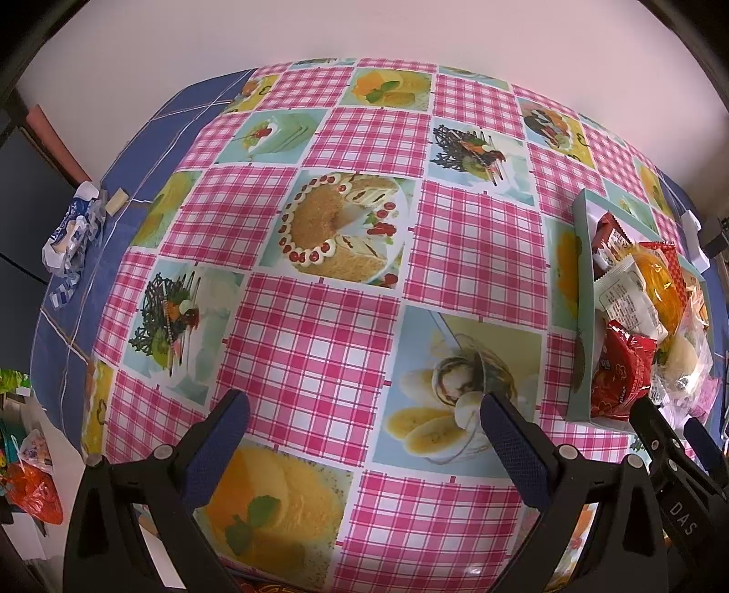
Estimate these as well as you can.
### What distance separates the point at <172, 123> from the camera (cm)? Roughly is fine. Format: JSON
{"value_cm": 33}

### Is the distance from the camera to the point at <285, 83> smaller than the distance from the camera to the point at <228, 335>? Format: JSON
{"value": false}

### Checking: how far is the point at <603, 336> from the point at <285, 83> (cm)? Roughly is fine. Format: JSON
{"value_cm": 52}

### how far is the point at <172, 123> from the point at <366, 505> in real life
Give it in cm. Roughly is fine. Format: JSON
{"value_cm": 60}

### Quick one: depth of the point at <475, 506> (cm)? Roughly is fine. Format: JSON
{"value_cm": 15}

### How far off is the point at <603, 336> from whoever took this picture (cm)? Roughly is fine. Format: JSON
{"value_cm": 17}

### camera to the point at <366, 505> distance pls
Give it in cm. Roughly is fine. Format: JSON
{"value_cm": 16}

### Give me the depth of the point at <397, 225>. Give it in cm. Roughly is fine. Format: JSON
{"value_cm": 22}

